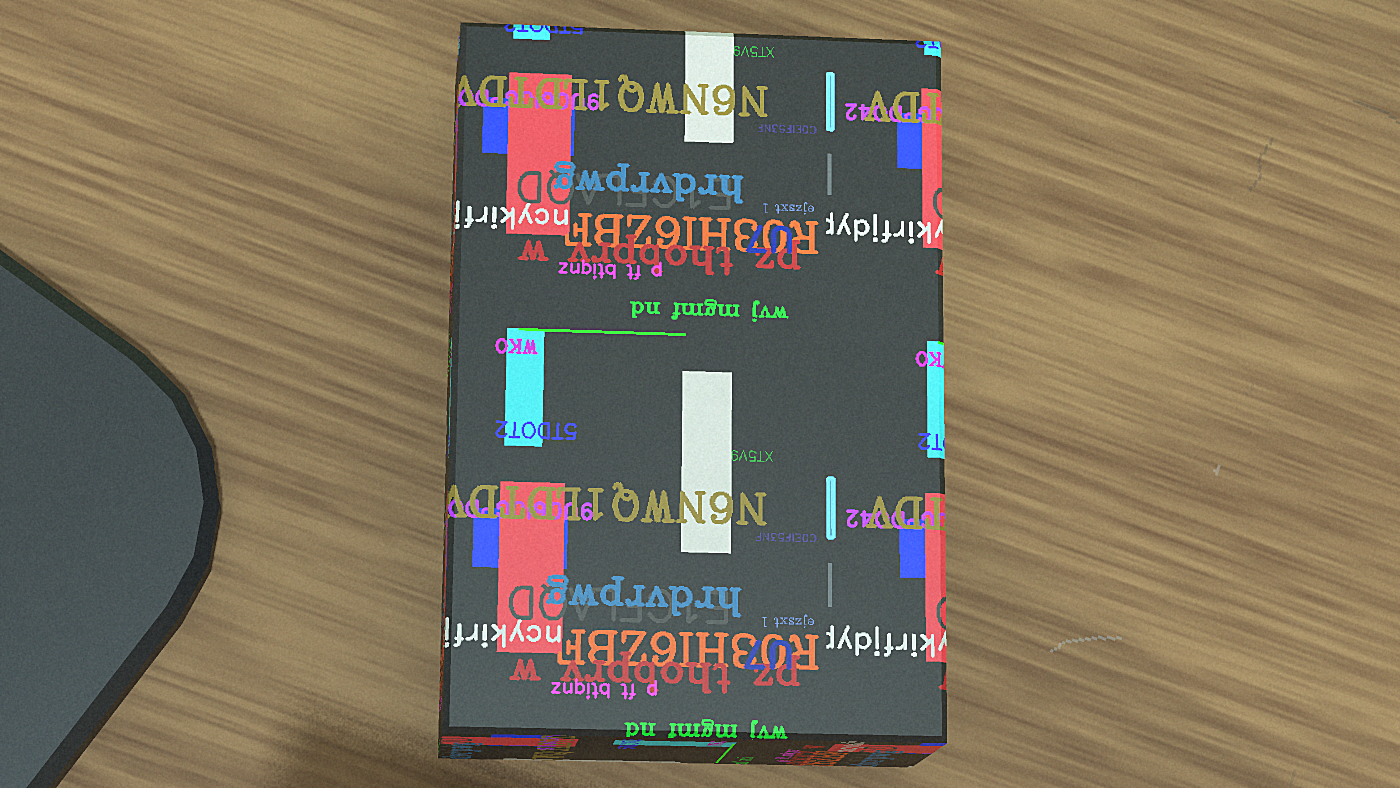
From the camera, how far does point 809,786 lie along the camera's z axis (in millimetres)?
442

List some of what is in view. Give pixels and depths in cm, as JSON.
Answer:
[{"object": "box", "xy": [694, 400], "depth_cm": 42.2}]

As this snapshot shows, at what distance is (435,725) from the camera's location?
43.9 centimetres

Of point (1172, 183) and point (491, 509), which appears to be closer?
point (491, 509)

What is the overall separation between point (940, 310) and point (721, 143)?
3.6 centimetres

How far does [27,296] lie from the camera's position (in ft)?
1.431

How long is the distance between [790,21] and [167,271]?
0.312ft

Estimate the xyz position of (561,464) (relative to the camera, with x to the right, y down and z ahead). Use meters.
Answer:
(-0.018, 0.009, 0.418)

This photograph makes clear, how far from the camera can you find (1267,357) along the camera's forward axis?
1.516 ft

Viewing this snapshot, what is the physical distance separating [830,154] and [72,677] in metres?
0.121

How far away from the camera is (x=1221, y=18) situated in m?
0.473

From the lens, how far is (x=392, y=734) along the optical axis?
438 millimetres

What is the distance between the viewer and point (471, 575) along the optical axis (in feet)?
1.358

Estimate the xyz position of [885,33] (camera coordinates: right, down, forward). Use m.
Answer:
(0.027, -0.052, 0.467)

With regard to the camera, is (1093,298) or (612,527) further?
(1093,298)

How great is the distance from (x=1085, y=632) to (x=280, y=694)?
111 mm

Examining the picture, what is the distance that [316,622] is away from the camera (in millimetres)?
440
